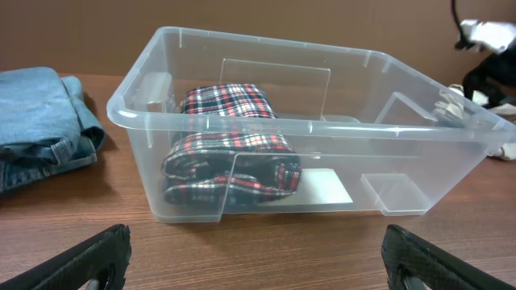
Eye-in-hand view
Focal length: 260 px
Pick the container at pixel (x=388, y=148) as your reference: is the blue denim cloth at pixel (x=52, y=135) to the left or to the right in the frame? left
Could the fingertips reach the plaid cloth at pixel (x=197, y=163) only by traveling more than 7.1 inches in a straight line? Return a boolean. false
